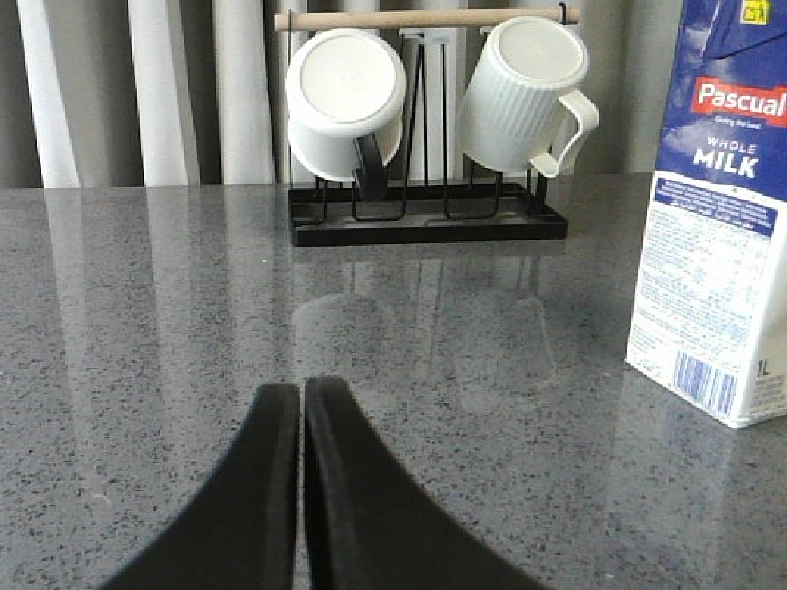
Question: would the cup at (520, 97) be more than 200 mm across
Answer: No.

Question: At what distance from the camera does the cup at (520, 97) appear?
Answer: 20.7 in.

